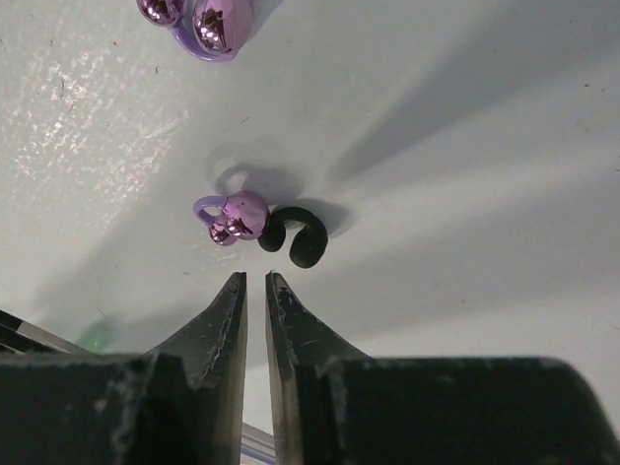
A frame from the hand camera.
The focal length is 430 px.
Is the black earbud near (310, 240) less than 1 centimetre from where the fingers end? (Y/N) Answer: N.
